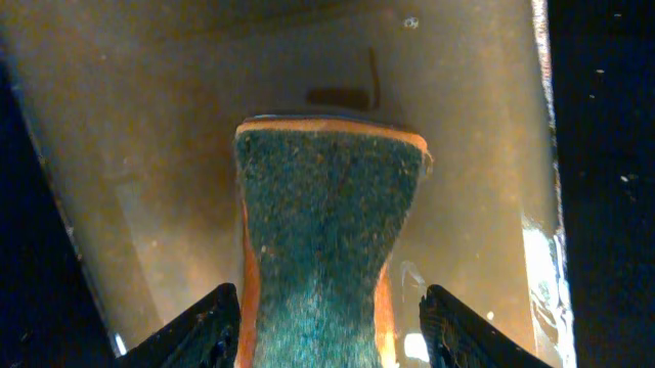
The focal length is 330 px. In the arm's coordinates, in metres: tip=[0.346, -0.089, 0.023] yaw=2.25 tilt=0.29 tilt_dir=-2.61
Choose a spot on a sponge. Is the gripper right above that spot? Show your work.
Sponge: pixel (331, 169)
Going straight down, the gripper lands at: (326, 302)
Offset right in the image ≈ 0.000 m
Offset up in the image ≈ 0.038 m
Image right, in the arm's axes = (cos(yaw), sin(yaw)) = (cos(2.25), sin(2.25)) = (-0.628, 0.778)
Image up, in the arm's axes = (-sin(yaw), cos(yaw)) = (-0.778, -0.628)
Move = offset right × image right + offset up × image up = 0.000 × (-0.628, 0.778) + 0.038 × (-0.778, -0.628) = (-0.030, -0.024) m
Goal = tip + move = (0.346, -0.089) + (-0.030, -0.024) = (0.316, -0.113) m
Length of the move = √((-0.030)² + (-0.024)²) = 0.038 m
Lined up (within 0.02 m)? 0.038 ≥ 0.02, so no
